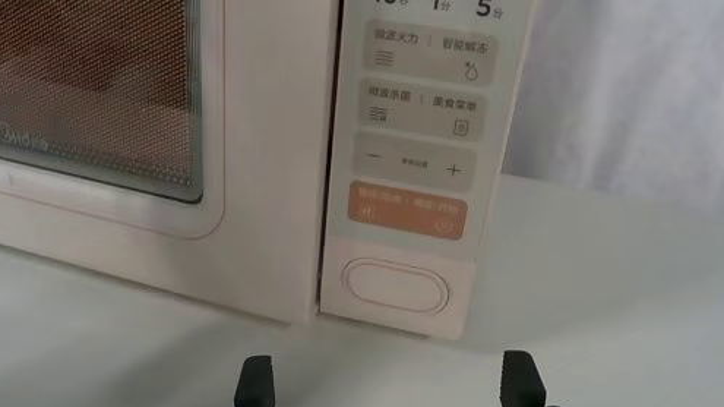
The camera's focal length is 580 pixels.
- The button @ [394, 287], length end to end? Answer in millimeters. Leave out the unit.
= 58
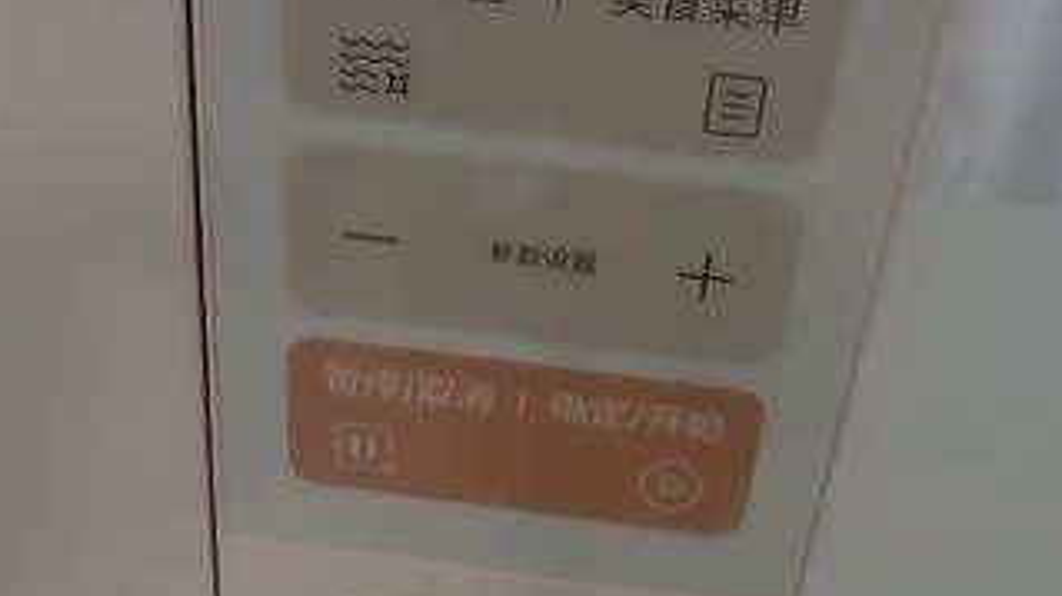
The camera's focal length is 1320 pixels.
- The orange key @ [524, 434], length end to end? Answer in millimeters. Leave out the unit.
= 59
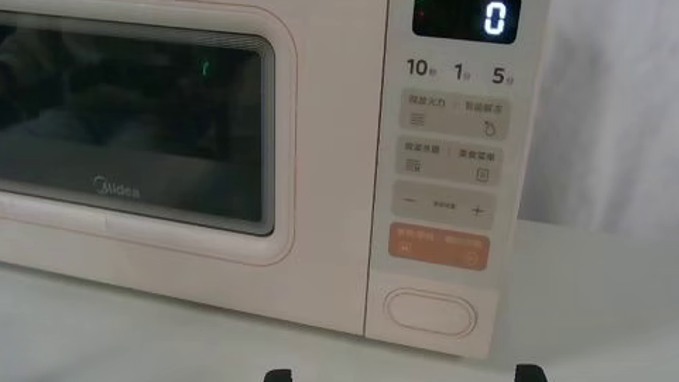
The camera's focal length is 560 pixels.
- The wide cream pill-shaped button @ [431, 312], length end to end? Answer in millimeters. Leave out the unit.
= 58
